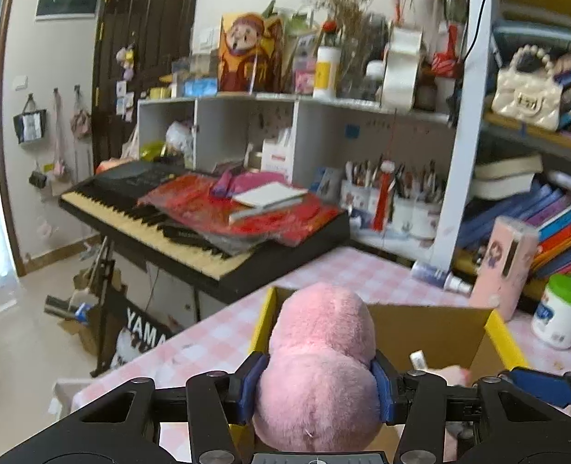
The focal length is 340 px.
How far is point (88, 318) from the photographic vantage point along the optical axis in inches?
48.52

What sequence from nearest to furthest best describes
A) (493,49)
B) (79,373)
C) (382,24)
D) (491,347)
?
(491,347) → (493,49) → (382,24) → (79,373)

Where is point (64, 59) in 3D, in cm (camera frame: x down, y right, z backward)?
(-122.6, -152.6, -178.2)

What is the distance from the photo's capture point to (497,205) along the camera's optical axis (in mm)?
593

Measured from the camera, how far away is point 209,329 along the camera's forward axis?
443mm

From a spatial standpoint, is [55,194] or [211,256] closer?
[211,256]

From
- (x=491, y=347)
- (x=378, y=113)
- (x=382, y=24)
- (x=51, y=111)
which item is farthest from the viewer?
(x=51, y=111)

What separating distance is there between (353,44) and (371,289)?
0.58 metres

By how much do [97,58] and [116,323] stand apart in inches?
72.18

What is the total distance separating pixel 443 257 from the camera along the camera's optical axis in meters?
0.60

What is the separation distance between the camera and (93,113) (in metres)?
2.08

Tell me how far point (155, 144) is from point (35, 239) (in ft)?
4.78

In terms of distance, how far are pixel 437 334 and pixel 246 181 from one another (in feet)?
2.06

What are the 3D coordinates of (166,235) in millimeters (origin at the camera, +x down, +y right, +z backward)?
(2, -236, -657)

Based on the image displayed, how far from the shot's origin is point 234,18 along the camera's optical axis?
2.583 ft

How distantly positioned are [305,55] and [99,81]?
5.912 ft

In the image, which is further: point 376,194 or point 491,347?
point 376,194

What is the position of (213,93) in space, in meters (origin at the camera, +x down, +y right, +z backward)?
(-0.429, -0.226, -0.985)

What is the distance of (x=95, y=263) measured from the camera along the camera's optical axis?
1.31m

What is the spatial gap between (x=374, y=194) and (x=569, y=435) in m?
0.84

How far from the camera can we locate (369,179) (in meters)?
0.88

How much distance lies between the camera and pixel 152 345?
3.404 feet

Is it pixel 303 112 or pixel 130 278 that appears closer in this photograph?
pixel 303 112
